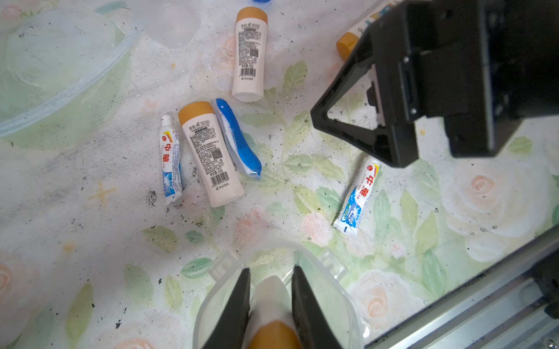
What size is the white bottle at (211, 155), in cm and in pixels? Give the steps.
True span: about 12.0 cm
Edges: (192, 103), (228, 202)
Span in the image = sqrt((228 - 192)^2 + (202 - 103)^2) = 105 px
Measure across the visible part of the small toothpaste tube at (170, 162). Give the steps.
True span: about 9.9 cm
Edges: (167, 115), (174, 201)
Span in the image = sqrt((174 - 167)^2 + (201 - 115)^2) = 86 px
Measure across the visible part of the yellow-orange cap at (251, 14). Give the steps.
True span: about 3.9 cm
Edges: (238, 13), (267, 16)
Span in the image = sqrt((267 - 238)^2 + (16 - 13)^2) = 29 px
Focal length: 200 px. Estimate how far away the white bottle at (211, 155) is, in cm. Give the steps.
Depth = focal length * true span / span in the image = 200 * 12.0 / 105 = 22.9 cm
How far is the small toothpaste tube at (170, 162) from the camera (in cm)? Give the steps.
Depth = focal length * true span / span in the image = 200 * 9.9 / 86 = 23.0 cm
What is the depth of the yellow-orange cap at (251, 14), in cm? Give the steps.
Depth = focal length * true span / span in the image = 200 * 3.9 / 29 = 26.9 cm
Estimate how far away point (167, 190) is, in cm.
22.1
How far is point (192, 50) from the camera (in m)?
0.273
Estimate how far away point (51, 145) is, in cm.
24.3
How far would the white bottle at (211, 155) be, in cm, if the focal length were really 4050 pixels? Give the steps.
Depth = focal length * true span / span in the image = 4050 * 12.0 / 105 = 462.9 cm
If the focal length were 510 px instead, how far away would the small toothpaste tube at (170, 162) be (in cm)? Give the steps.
Depth = focal length * true span / span in the image = 510 * 9.9 / 86 = 58.7 cm
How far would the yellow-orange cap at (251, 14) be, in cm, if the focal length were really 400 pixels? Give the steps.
Depth = focal length * true span / span in the image = 400 * 3.9 / 29 = 53.8 cm
